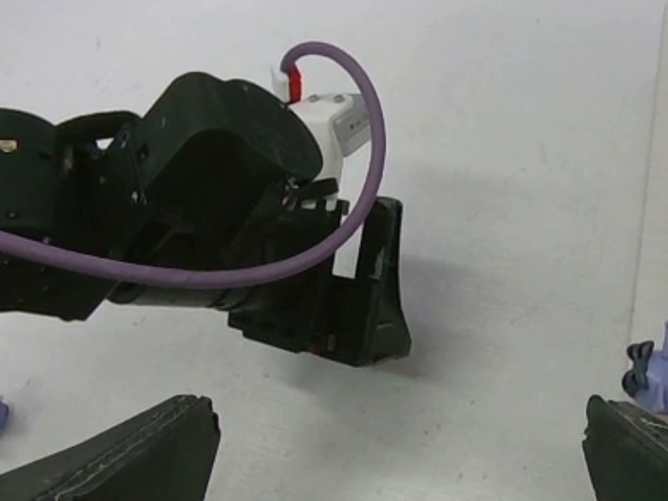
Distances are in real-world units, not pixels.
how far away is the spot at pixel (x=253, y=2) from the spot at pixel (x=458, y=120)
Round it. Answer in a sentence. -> My estimate is 29 centimetres.
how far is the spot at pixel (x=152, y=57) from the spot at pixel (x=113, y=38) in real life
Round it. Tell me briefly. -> Close to 7 centimetres.
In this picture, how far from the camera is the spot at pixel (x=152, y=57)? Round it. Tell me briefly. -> About 74 centimetres from the camera.
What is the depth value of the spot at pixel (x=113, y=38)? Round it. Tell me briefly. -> Somewhere near 77 centimetres.
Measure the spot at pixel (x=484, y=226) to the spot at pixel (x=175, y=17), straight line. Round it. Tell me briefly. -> About 44 centimetres apart.
